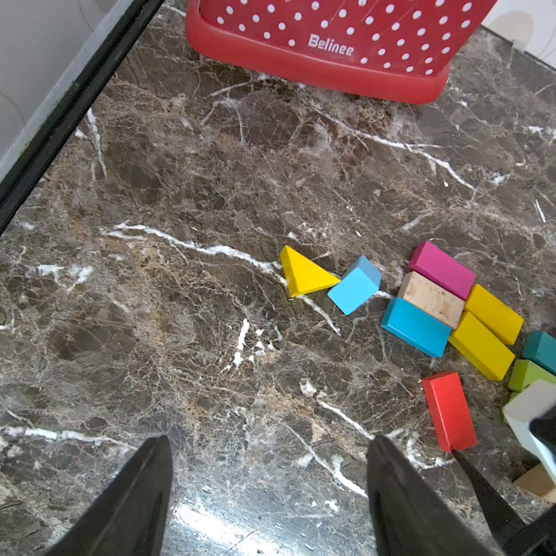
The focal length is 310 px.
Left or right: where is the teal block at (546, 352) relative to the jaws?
right

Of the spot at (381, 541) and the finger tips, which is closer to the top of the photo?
the finger tips

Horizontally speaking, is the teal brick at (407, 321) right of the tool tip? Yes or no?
yes

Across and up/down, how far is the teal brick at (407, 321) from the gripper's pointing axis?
right 13.3 centimeters and down 7.9 centimeters

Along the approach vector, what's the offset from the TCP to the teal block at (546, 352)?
approx. 18.1 centimeters

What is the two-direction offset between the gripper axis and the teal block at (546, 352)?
right 27.9 centimeters and down 11.3 centimeters

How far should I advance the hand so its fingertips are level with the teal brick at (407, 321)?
approx. 18.2 centimeters

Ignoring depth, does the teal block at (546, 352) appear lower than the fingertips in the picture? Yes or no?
no

